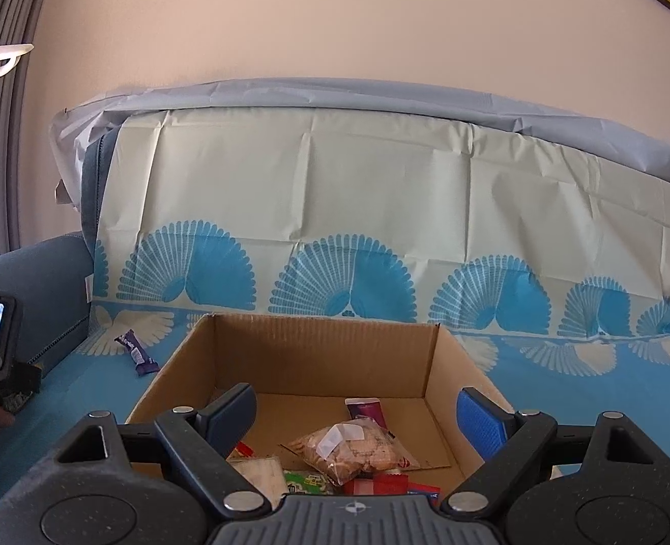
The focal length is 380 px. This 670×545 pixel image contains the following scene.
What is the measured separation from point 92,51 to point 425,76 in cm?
89.7

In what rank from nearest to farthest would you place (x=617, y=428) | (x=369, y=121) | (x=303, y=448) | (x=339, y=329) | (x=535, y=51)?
(x=617, y=428)
(x=303, y=448)
(x=339, y=329)
(x=369, y=121)
(x=535, y=51)

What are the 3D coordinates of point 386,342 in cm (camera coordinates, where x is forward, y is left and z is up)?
(43.7, -6.0, -8.2)

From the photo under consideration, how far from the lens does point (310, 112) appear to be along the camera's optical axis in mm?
698

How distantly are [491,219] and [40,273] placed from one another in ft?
2.724

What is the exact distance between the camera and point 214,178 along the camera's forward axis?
68.0 centimetres

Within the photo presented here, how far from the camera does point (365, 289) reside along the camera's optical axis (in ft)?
2.286

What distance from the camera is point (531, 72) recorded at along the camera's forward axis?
32.10 inches

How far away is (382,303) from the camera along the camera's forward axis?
2.298ft

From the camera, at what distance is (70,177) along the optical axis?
67.6 cm

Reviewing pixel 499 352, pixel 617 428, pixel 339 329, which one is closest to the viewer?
pixel 617 428

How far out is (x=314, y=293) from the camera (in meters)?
0.686

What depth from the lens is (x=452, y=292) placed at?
2.339ft

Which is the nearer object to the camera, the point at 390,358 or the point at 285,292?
the point at 390,358

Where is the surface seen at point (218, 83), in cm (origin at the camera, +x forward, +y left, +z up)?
(72.4, 25.4, 41.0)

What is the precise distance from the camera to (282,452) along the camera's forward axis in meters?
0.349

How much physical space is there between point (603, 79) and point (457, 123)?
2.002ft

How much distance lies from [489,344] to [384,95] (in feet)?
1.764

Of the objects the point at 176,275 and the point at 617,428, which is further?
the point at 176,275

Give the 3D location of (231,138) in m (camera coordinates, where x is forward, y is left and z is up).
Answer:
(0.683, 0.201, 0.259)

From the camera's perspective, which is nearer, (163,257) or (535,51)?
(163,257)

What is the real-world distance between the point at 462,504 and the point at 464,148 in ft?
2.494

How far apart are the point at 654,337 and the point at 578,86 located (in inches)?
28.26
